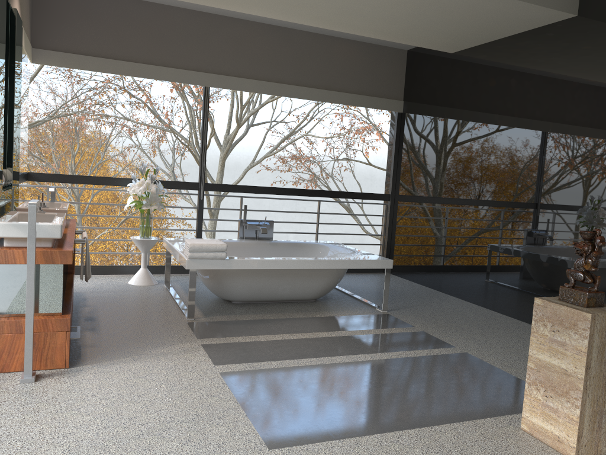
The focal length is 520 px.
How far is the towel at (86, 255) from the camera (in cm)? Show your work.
Opposite edges: (79, 230), (88, 281)
Actual span ≈ 39.4 cm
Span in the image = √((88 - 79)² + (281 - 230)²) = 52 px
Depth = focal length × actual span / span in the image = 520 × 39.4 / 52 = 394.0 cm
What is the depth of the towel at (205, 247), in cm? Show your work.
Opposite edges: (183, 248), (226, 249)
Actual span ≈ 36.2 cm
Span in the image = √((226 - 183)² + (249 - 248)²) = 43 px
Depth = focal length × actual span / span in the image = 520 × 36.2 / 43 = 437.8 cm
